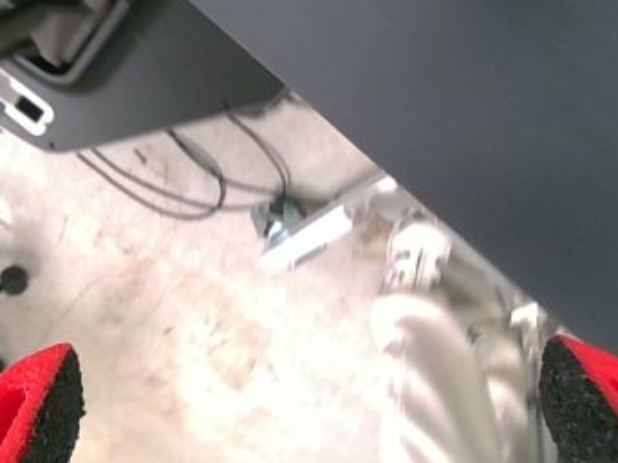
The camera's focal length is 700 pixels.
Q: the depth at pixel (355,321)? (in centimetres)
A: about 152.6 cm
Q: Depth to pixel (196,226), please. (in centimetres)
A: about 145.2 cm
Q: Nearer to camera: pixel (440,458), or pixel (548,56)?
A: pixel (548,56)
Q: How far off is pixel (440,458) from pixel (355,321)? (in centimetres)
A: about 55.9 cm
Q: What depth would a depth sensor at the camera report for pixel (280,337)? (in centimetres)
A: about 160.9 cm
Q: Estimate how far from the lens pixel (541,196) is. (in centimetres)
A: about 17.3 cm
